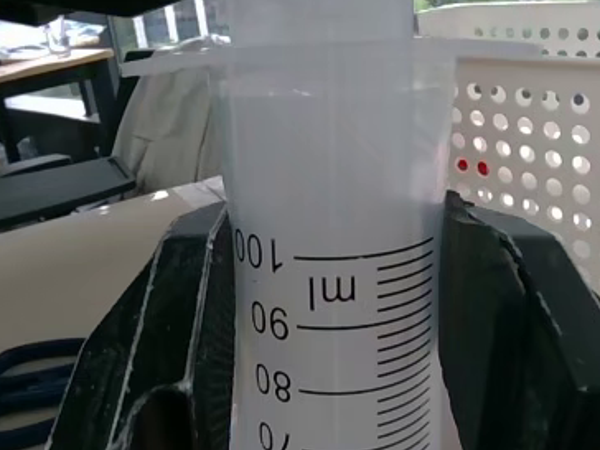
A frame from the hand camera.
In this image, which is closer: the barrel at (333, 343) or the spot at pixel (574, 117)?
the barrel at (333, 343)

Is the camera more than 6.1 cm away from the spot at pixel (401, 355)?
yes

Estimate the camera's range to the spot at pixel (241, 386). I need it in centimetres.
9.7 cm

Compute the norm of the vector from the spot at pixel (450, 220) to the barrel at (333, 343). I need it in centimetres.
2.3 cm

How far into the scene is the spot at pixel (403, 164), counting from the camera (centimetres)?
8.5 cm

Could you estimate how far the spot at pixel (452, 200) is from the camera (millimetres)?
95 mm

